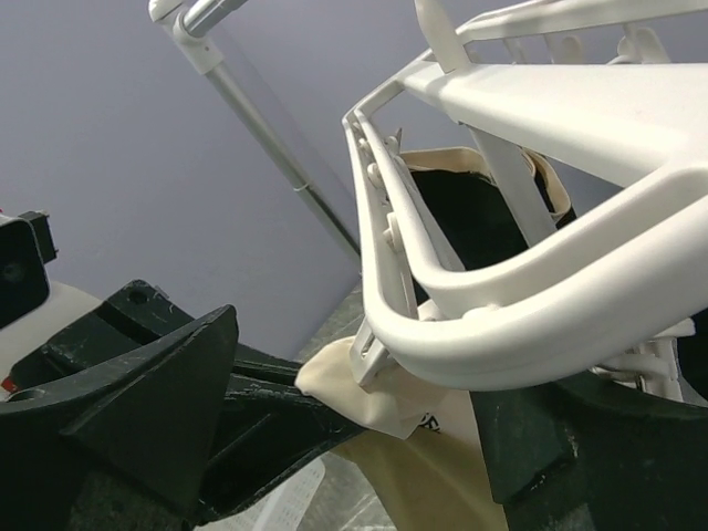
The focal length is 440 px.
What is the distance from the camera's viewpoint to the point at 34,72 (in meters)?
0.62

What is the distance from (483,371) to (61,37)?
0.80 m

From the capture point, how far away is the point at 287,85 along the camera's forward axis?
2.511ft

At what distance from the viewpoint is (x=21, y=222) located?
0.17m

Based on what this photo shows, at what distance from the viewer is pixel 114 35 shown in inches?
26.12

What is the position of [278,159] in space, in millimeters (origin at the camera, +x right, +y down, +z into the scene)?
(-83, -102, 426)

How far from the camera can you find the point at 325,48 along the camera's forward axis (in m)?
0.62

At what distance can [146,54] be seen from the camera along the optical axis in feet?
2.27

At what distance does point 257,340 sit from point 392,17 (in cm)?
63.2

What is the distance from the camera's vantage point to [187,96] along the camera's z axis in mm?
735

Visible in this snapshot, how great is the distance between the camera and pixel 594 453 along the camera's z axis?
63 millimetres

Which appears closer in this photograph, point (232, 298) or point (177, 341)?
point (177, 341)

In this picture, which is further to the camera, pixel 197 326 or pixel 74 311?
pixel 74 311

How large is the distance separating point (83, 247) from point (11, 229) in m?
0.60

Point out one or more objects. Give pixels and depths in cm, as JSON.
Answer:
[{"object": "waistband", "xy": [382, 392], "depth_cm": 15.9}]

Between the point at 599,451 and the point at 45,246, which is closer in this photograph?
the point at 599,451

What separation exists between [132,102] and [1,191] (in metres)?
0.23

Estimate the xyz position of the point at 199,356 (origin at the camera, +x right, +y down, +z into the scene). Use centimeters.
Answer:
(-4.4, 2.5, 11.7)
